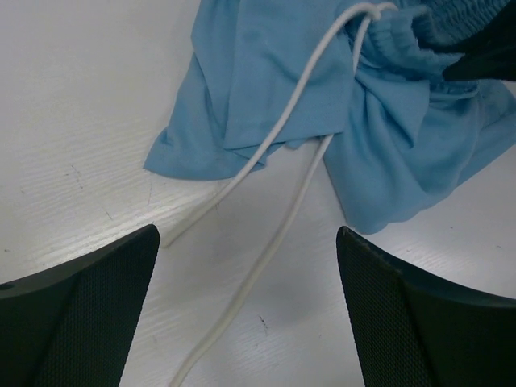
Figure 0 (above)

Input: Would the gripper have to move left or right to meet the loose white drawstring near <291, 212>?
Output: right
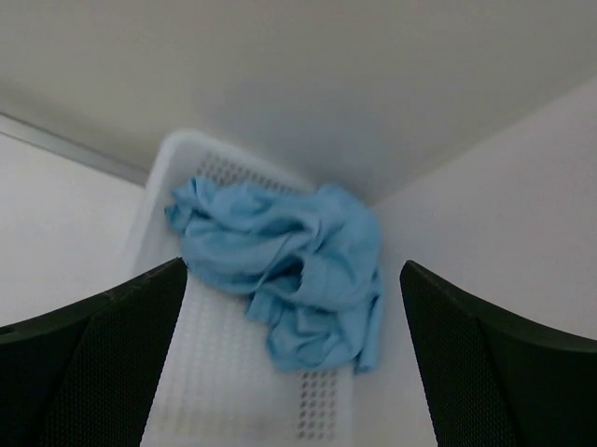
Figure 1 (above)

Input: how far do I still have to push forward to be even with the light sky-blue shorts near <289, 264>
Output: 15.2 cm
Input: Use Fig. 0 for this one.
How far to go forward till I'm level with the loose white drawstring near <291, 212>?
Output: 7.7 cm
